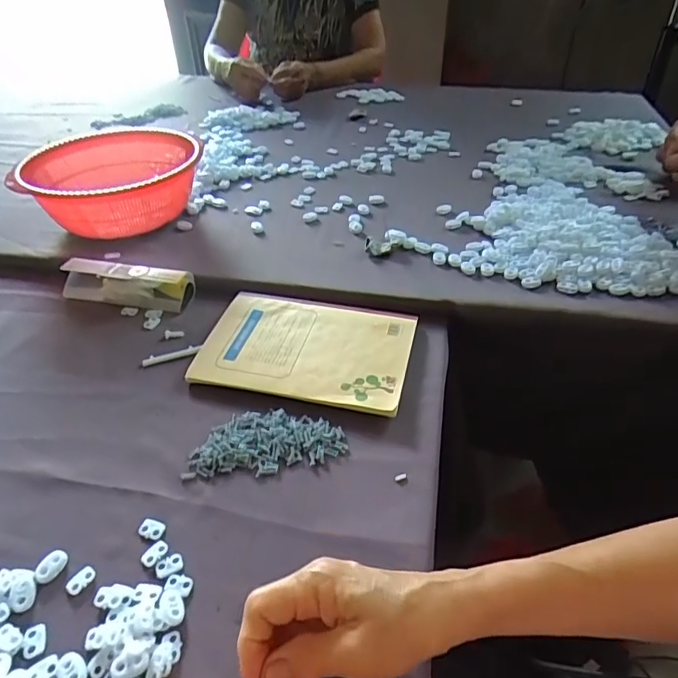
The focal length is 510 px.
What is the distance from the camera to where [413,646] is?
268 mm

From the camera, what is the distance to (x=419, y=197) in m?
0.81

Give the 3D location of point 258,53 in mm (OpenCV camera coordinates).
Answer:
(-244, -868, 1561)

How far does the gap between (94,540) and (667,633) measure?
1.271 feet

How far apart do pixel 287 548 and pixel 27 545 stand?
0.20 metres

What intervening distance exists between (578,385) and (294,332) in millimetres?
367

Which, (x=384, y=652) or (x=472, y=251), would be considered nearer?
(x=384, y=652)

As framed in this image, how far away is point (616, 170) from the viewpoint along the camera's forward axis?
0.84m

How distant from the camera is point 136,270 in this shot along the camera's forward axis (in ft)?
1.98

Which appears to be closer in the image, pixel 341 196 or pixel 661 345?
pixel 661 345

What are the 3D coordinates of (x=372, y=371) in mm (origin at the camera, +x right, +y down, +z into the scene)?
(33, 31, 500)

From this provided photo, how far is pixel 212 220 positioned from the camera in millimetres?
753

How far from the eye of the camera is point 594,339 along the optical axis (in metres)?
0.58

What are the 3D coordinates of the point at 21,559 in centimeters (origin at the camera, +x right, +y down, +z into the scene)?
(-23.1, 16.1, 37.4)

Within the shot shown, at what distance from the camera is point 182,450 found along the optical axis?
0.45 meters

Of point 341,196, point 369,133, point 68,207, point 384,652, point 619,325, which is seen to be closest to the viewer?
point 384,652

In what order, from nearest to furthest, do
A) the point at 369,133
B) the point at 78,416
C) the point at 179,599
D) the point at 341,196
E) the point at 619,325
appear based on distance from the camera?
the point at 179,599 < the point at 78,416 < the point at 619,325 < the point at 341,196 < the point at 369,133

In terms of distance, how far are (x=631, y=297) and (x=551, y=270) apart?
0.09m

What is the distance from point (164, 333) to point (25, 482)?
0.660 ft

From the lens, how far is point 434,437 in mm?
450

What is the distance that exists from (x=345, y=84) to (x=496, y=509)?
1113 millimetres

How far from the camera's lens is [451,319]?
58.9cm

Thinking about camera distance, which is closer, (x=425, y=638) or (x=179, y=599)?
(x=425, y=638)
